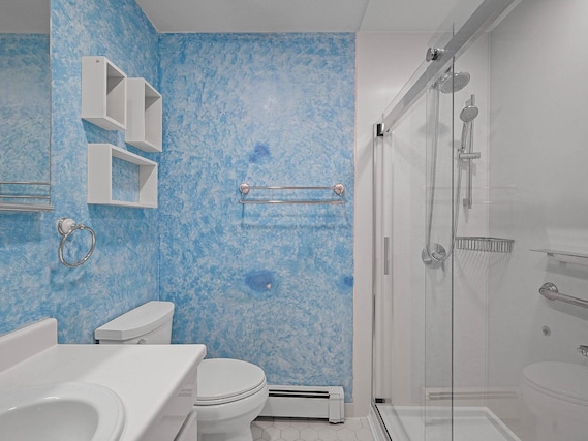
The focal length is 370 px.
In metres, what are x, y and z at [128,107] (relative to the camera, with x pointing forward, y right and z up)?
(1.75, -0.79, 0.54)

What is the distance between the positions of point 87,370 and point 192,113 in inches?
62.5

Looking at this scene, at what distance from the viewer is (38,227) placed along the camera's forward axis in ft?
3.90

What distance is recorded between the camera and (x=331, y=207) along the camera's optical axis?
7.11 ft

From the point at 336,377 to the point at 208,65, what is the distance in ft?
6.56

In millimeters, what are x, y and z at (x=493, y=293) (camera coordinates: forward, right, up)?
(1062, 578, -213)

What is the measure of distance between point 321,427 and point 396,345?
0.71 meters

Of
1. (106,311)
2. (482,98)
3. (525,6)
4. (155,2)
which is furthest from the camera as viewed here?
(155,2)

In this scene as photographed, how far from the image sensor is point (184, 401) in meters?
1.01

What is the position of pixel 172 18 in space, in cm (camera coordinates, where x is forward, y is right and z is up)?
(204, -68, 113)

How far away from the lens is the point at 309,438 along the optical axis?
6.32 ft

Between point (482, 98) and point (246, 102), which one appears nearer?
point (482, 98)

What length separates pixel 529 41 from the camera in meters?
0.87

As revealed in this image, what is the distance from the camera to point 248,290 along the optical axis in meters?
2.18

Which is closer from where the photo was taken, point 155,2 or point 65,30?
point 65,30

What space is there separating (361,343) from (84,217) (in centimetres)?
160

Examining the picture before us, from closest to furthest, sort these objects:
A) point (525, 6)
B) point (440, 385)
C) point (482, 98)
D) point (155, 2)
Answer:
point (525, 6)
point (482, 98)
point (440, 385)
point (155, 2)

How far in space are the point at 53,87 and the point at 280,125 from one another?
3.88 ft

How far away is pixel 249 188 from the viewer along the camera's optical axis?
2146 mm

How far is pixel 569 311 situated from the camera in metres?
0.76

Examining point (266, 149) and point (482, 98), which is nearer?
point (482, 98)

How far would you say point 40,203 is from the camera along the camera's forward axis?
1.16m

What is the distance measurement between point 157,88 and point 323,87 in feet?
3.28
